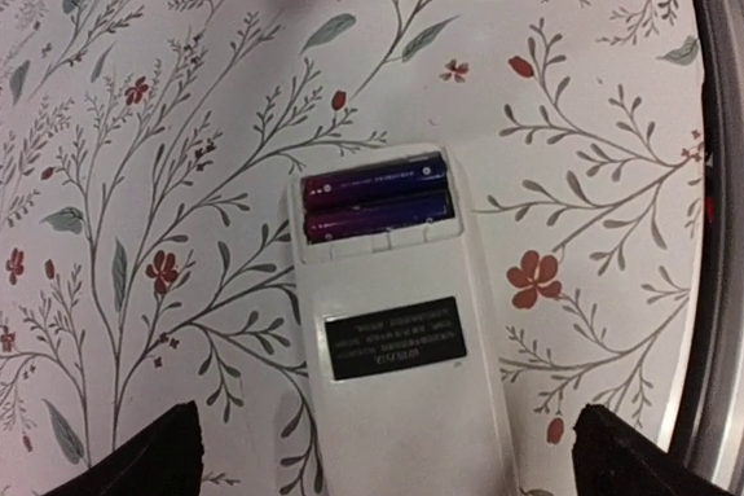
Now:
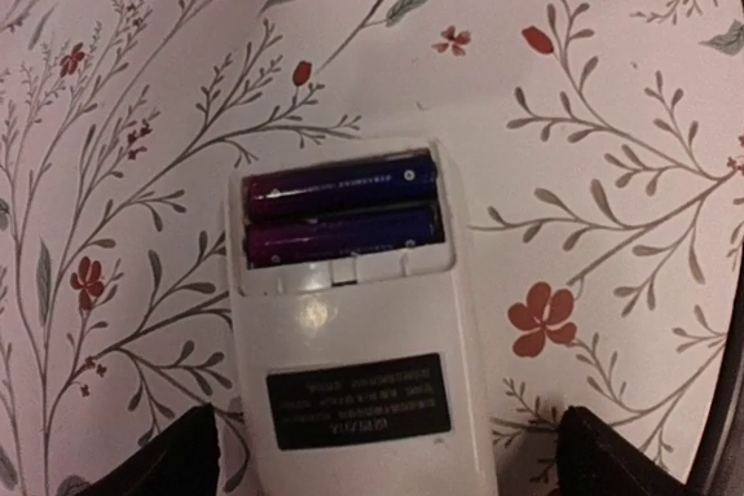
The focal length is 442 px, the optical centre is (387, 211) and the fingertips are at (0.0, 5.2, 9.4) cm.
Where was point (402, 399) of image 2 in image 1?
[429, 333]
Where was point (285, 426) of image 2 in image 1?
[339, 361]
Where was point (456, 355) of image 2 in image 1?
[467, 298]
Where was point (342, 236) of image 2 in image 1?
[378, 217]
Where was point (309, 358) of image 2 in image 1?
[357, 306]
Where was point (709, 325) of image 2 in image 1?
[673, 282]
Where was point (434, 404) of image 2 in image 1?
[453, 335]
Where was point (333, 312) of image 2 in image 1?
[374, 271]
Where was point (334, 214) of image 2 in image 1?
[371, 202]
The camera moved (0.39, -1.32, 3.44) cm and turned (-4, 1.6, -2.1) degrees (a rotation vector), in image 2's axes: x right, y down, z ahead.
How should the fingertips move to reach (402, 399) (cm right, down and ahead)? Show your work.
Same point in image 1: (429, 333)
Lens distortion: too large to triangulate
Estimated depth ≈ 8.4 cm
Right of the camera ≈ 0.3 cm
Down from the camera ≈ 3.8 cm
From the fingertips = (right, down, depth) - fingertips = (0.3, 3.8, 8.4) - (0.0, 5.2, 9.4) = (0.3, -1.4, -1.0) cm
Is that point where the fingertips would close? maybe
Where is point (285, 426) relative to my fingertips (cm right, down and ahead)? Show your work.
Same point in image 1: (339, 361)
Lens distortion: too large to triangulate
Estimated depth ≈ 8.4 cm
Right of the camera ≈ -2.2 cm
Down from the camera ≈ 4.5 cm
From the fingertips = (right, down, depth) - fingertips = (-2.2, 4.5, 8.4) - (0.0, 5.2, 9.4) = (-2.2, -0.7, -1.0) cm
Is that point where the fingertips would close? maybe
